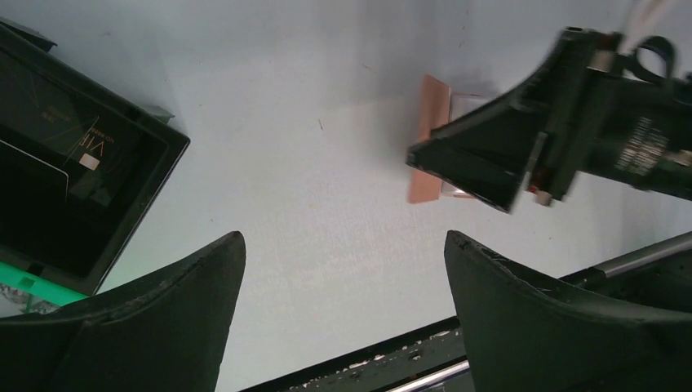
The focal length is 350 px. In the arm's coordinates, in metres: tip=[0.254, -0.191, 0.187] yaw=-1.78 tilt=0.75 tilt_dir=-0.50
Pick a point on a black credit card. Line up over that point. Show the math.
Black credit card: at (77, 147)
Going straight down, the gripper lands at: (294, 184)
Error right in the picture ~ -0.159 m
Error up in the picture ~ 0.036 m
Picture right, in the arm's axes = (cos(yaw), sin(yaw)) = (cos(-1.78), sin(-1.78)) = (-0.208, -0.978)
Picture up, in the arm's axes = (-sin(yaw), cos(yaw)) = (0.978, -0.208)
Move = error right * picture right + error up * picture up = -0.159 * (-0.208, -0.978) + 0.036 * (0.978, -0.208) = (0.068, 0.148) m
New position = tip + move = (0.254, -0.191) + (0.068, 0.148) = (0.322, -0.043) m
Length of the move = sqrt(0.068**2 + 0.148**2) = 0.163 m
Lined up before moving (within 0.02 m)? 0.163 >= 0.02, so no
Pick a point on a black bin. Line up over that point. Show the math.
Black bin: at (163, 156)
Going straight down, the gripper lands at: (294, 184)
Error right in the picture ~ -0.089 m
Error up in the picture ~ 0.031 m
Picture right, in the arm's axes = (cos(yaw), sin(yaw)) = (cos(-1.78), sin(-1.78)) = (-0.208, -0.978)
Picture up, in the arm's axes = (-sin(yaw), cos(yaw)) = (0.978, -0.208)
Move = error right * picture right + error up * picture up = -0.089 * (-0.208, -0.978) + 0.031 * (0.978, -0.208) = (0.049, 0.081) m
New position = tip + move = (0.254, -0.191) + (0.049, 0.081) = (0.303, -0.110) m
Length of the move = sqrt(0.049**2 + 0.081**2) = 0.095 m
Lined up before moving (within 0.02 m)? 0.095 >= 0.02, so no
